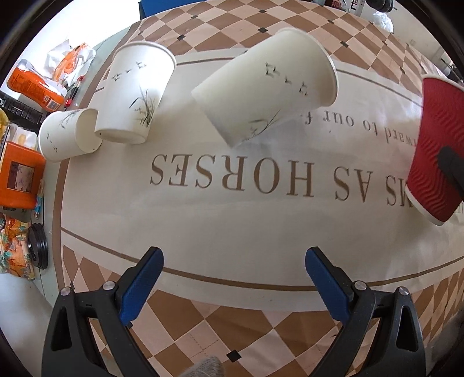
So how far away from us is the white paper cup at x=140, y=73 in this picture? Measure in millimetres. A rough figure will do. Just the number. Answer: 111
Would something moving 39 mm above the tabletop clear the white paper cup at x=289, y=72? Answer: no
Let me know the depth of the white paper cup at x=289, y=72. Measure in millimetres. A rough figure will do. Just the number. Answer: 85
